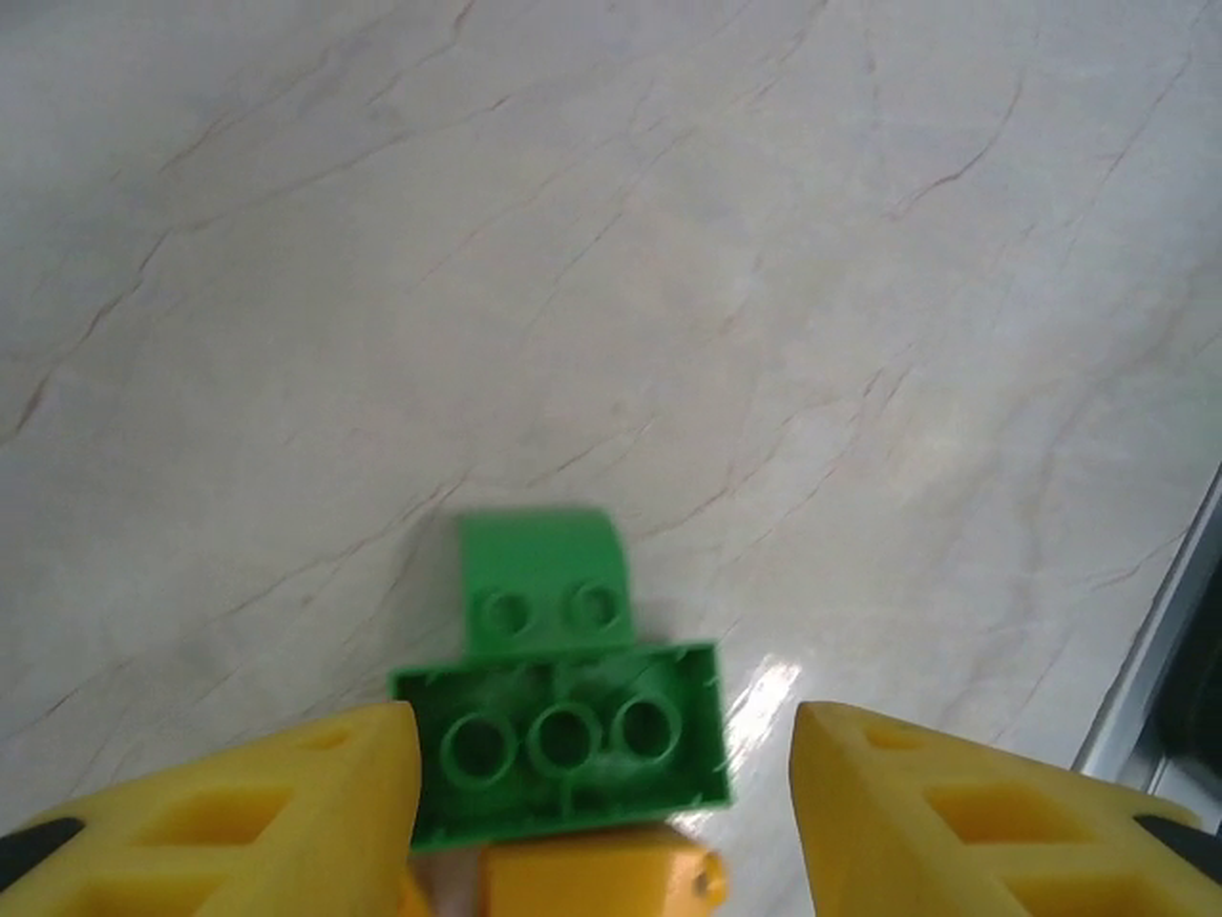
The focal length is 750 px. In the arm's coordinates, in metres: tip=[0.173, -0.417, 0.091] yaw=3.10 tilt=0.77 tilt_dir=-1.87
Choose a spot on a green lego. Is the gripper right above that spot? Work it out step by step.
Green lego: at (537, 746)
Spot straight below the gripper: (538, 724)
Offset right in the picture ≈ -0.001 m
Offset up in the picture ≈ -0.004 m
Picture right, in the arm's axes = (cos(yaw), sin(yaw)) = (cos(3.10), sin(3.10)) = (-0.999, 0.042)
Picture up, in the arm's axes = (-sin(yaw), cos(yaw)) = (-0.042, -0.999)
Move = offset right × picture right + offset up × picture up = -0.001 × (-0.999, 0.042) + (-0.004) × (-0.042, -0.999) = (0.001, 0.004) m
New position = tip + move = (0.173, -0.417) + (0.001, 0.004) = (0.174, -0.413) m
Length of the move = √(0.001² + 0.004²) = 0.004 m
Lined up (within 0.02 m)? 0.004 < 0.02, so yes
